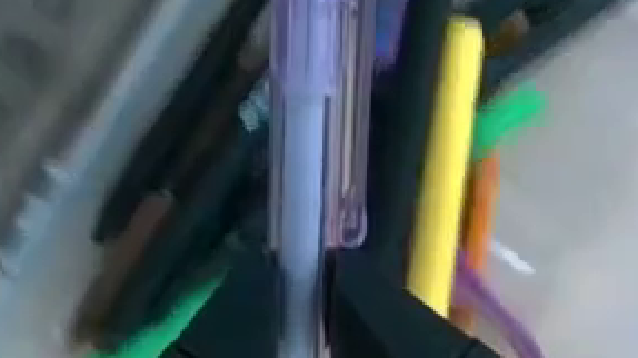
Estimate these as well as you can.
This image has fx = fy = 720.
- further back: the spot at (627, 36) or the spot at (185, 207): spot at (627, 36)
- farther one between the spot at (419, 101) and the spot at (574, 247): spot at (574, 247)
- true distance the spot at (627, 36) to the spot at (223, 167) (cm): 12.2
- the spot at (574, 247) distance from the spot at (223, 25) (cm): 11.5
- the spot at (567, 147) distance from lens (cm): 21.0
